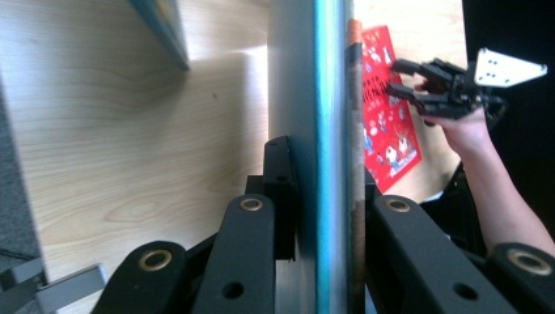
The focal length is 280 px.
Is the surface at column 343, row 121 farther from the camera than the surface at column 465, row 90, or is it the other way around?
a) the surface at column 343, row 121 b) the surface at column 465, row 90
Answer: b
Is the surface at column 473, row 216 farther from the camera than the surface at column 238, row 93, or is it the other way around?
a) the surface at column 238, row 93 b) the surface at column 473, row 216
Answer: b
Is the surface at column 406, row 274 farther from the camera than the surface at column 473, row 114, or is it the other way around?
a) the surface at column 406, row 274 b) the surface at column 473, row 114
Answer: b
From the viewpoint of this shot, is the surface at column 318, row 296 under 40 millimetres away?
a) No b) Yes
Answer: a
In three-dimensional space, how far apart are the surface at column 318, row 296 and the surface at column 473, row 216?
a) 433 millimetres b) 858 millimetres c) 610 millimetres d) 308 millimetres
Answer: c
